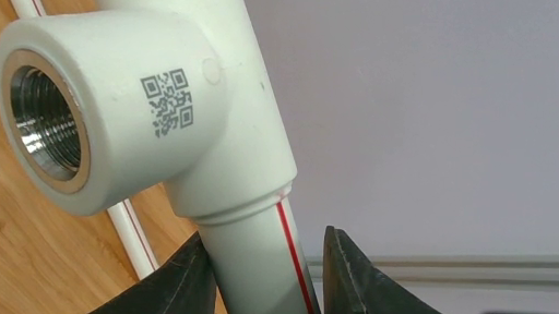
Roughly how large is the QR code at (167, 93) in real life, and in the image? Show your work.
True size: about 1.1 cm
Endpoints: (162, 73), (176, 127)
Apparent size = sqrt((176 - 162)^2 + (127 - 73)^2) = 56 px
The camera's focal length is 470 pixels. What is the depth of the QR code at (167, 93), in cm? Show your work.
Distance = focal length * true size / apparent size = 470 * 1.1 / 56 = 9.2 cm
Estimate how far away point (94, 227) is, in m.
0.50
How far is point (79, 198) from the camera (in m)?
0.10
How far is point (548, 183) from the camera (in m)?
0.48
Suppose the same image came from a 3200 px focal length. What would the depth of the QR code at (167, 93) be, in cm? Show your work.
Distance = focal length * true size / apparent size = 3200 * 1.1 / 56 = 62.9 cm
